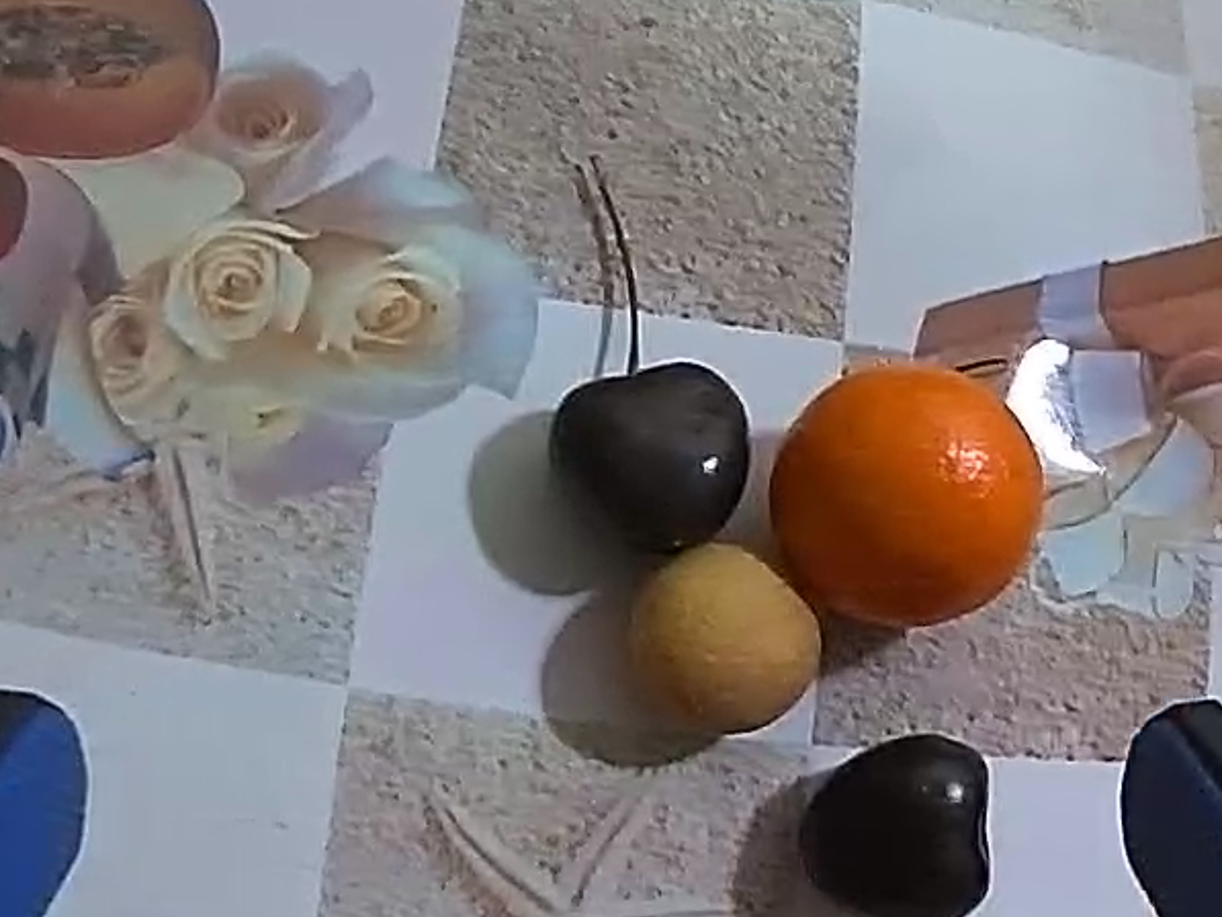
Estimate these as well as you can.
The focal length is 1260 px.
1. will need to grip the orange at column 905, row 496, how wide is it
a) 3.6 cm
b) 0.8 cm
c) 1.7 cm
a
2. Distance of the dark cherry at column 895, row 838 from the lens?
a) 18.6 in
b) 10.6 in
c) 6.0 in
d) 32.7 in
c
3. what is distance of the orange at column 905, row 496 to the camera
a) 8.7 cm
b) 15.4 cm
b
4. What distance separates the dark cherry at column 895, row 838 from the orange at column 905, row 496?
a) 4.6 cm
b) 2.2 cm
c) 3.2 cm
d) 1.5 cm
a
